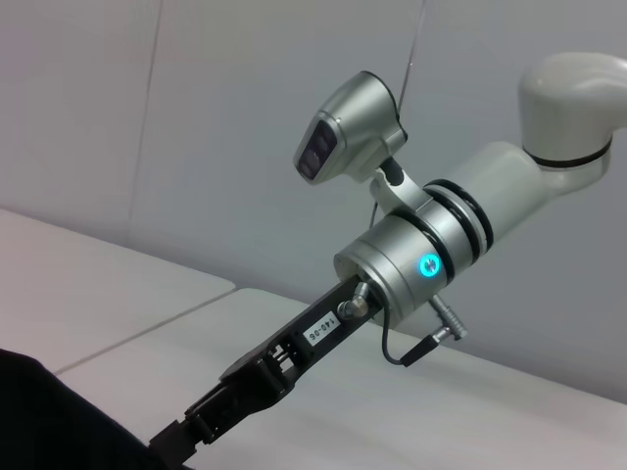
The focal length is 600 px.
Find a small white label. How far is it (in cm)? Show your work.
Pixel: (322, 328)
Endpoints: (307, 340), (335, 317)
Size in the image = sqrt((335 - 307)^2 + (340 - 317)^2) = 36 px
Actual size: about 2.5 cm
Depth = focal length * actual size / size in the image = 600 * 2.5 / 36 = 41.7 cm
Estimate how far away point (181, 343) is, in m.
0.646
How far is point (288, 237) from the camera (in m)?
0.900
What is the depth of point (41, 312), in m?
0.642
